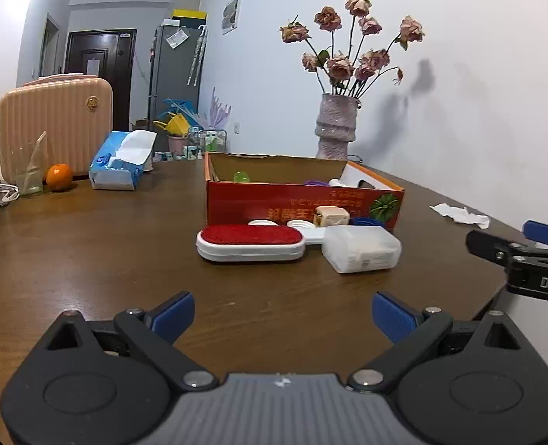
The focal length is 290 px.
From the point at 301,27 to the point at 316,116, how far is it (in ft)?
2.378

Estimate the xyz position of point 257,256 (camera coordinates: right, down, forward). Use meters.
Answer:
(-0.019, 0.039, 0.327)

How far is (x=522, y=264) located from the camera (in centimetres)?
12.1

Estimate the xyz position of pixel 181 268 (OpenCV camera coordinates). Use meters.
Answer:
(-0.104, 0.051, 0.312)

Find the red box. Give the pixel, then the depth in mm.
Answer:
(305, 204), 426 mm

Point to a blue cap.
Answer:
(365, 222)

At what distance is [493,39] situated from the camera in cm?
51.9

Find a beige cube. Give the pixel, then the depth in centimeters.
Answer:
[331, 216], 40.7 centimeters

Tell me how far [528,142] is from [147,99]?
480.3 centimetres

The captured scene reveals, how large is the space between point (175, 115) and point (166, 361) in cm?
298.8

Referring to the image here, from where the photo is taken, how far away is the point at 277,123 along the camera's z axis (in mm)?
1628

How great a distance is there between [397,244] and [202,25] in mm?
3350

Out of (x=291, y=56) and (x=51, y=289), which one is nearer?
(x=51, y=289)

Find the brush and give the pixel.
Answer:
[251, 241]

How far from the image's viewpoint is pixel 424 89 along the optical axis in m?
0.781

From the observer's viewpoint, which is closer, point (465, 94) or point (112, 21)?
point (465, 94)

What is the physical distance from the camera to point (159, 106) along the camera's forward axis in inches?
109.26

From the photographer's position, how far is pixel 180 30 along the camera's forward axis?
8.333 feet

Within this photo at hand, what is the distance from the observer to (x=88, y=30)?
307.2cm

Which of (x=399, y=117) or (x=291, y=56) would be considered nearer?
(x=399, y=117)

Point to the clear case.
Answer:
[360, 249]

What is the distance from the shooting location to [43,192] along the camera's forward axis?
0.476 m
